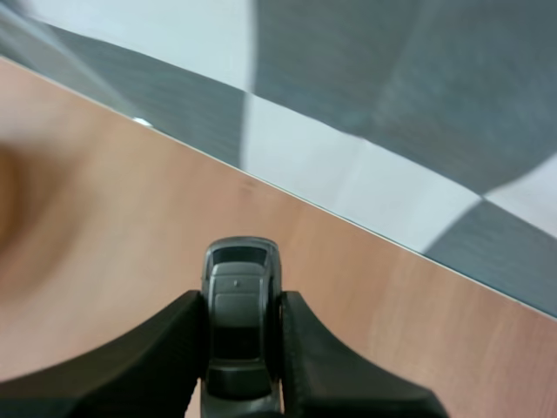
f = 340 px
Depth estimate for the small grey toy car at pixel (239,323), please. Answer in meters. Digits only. 0.104
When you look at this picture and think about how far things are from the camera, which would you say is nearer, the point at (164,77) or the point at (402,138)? point at (402,138)
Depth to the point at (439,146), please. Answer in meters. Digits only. 0.179
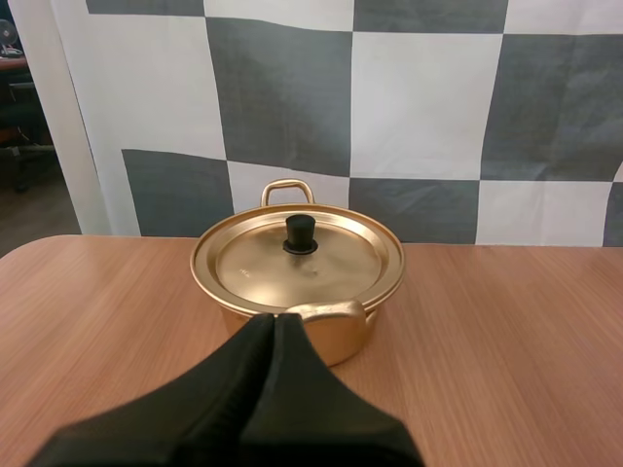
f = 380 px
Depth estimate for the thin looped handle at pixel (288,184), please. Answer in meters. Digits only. 0.400
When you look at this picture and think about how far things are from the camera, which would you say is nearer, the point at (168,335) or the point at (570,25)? point at (168,335)
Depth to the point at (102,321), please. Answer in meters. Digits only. 0.337
